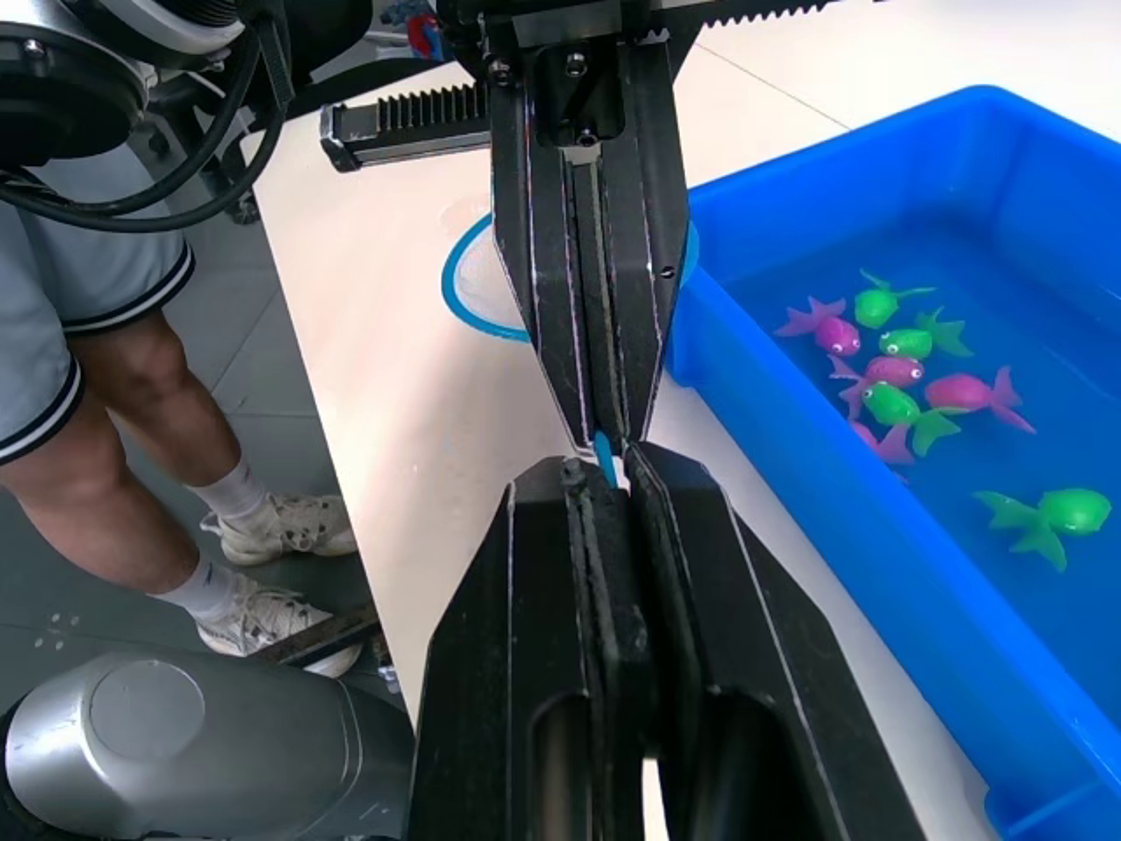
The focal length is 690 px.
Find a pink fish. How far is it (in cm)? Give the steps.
Pixel: (834, 333)
Opposite edges: (787, 310), (857, 333)
Span in pixels = √((857 - 787)² + (333 - 310)²) = 74 px
True span ≈ 3.3 cm
Depth = focal length × true span / span in pixels = 690 × 3.3 / 74 = 30.8 cm
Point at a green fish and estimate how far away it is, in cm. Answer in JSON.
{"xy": [1076, 512], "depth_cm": 23.8}
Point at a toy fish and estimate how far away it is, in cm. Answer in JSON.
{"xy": [932, 333], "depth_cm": 31.1}
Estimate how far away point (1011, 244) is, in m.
0.334
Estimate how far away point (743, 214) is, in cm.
31.3
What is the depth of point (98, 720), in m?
0.309
